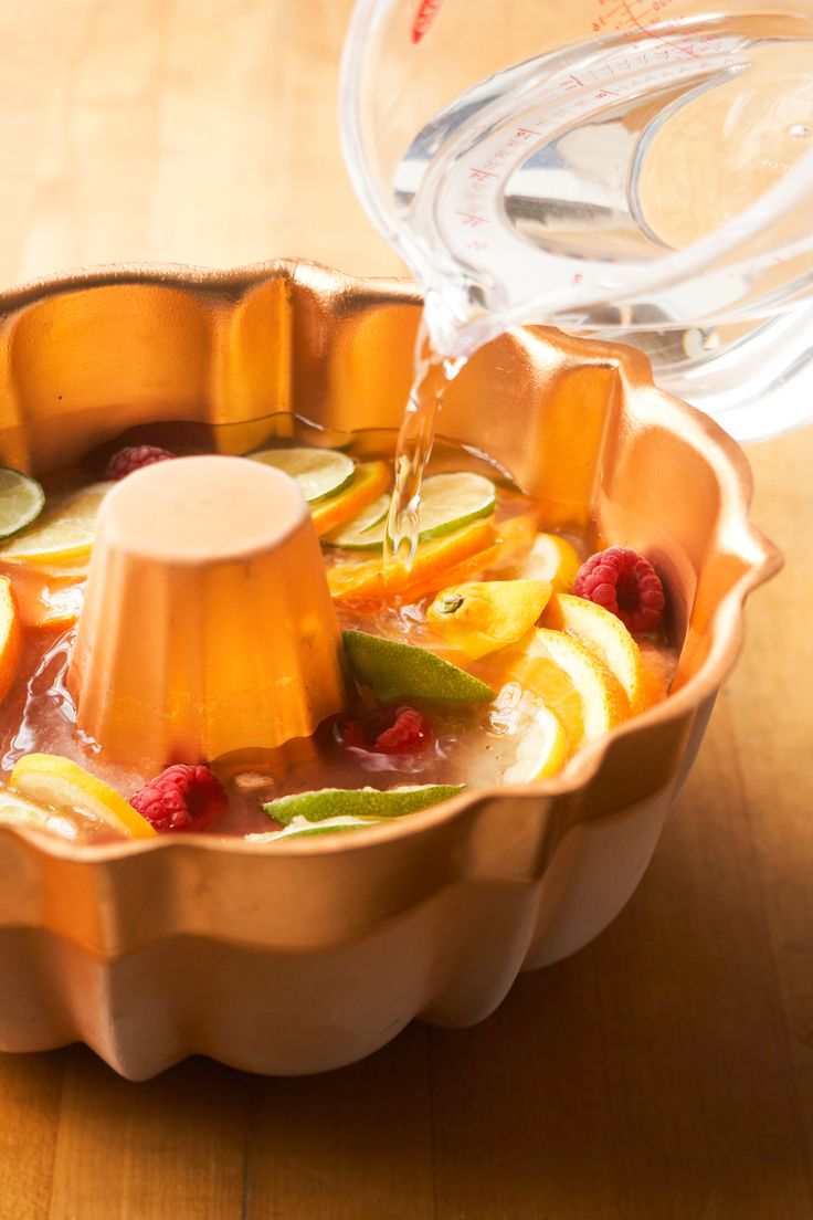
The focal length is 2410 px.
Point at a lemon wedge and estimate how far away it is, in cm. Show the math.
Position in the image: (75, 792)
Edge pixels: (14, 764), (155, 831)
Apparent size = √((155 − 14)² + (831 − 764)²) = 156 px
Real size ≈ 3.8 cm
Distance from the camera = focal length × real size / apparent size = 2410 × 3.8 / 156 = 58.7 cm
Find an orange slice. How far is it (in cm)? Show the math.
Position in the image: (420, 572)
Edge pixels: (331, 595), (493, 537)
Apparent size = √((493 − 331)² + (595 − 537)²) = 172 px
Real size ≈ 4.9 cm
Distance from the camera = focal length × real size / apparent size = 2410 × 4.9 / 172 = 68.7 cm
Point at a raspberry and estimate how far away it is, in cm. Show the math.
Position in the image: (388, 731)
Edge pixels: (339, 734), (432, 728)
Apparent size = √((432 − 339)² + (734 − 728)²) = 93 px
Real size ≈ 2.5 cm
Distance from the camera = focal length × real size / apparent size = 2410 × 2.5 / 93 = 64.8 cm
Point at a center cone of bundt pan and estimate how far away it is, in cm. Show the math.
Position in the image: (204, 618)
Edge pixels: (186, 761), (224, 459)
Apparent size = √((224 − 186)² + (761 − 459)²) = 304 px
Real size ≈ 8.0 cm
Distance from the camera = focal length × real size / apparent size = 2410 × 8.0 / 304 = 63.4 cm
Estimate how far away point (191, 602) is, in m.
0.615
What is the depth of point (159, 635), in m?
0.621
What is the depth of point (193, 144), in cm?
91.5
